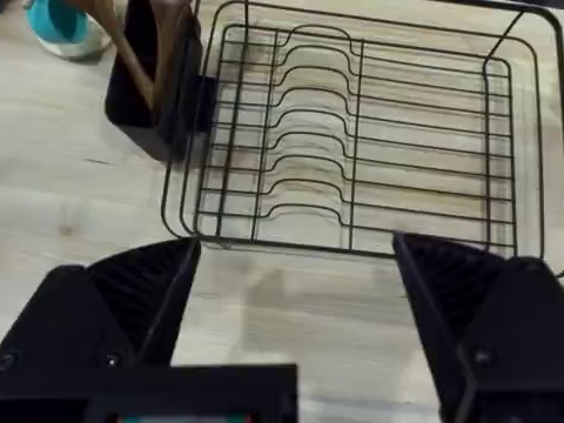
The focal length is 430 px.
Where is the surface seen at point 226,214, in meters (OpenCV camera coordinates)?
(-0.064, 0.003, 0.495)

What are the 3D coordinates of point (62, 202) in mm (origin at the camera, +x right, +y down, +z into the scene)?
(-248, -10, 492)

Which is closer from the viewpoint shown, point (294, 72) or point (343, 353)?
point (343, 353)

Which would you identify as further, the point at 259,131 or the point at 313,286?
the point at 259,131

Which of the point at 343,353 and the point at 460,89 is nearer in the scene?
the point at 343,353

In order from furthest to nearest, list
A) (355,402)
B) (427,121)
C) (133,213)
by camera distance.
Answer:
1. (427,121)
2. (133,213)
3. (355,402)

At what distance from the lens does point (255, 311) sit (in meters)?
0.47

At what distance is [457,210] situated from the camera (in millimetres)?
510

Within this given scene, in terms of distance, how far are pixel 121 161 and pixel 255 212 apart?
0.17 meters

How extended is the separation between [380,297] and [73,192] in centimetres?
36.9

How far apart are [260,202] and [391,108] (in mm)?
206

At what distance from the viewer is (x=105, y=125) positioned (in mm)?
516

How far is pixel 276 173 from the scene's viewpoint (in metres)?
0.51

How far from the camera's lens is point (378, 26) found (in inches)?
22.20

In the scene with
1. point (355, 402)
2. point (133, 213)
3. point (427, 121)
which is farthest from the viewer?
point (427, 121)

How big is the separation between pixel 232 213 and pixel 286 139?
0.11 metres

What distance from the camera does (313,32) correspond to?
1.825 ft

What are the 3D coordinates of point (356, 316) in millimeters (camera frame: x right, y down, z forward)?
(83, 117, 479)

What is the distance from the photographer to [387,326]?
478mm

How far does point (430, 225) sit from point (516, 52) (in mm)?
277

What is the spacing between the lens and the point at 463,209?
0.51 m

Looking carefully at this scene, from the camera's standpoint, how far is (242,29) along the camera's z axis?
21.79 inches

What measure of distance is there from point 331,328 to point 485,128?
0.32 metres
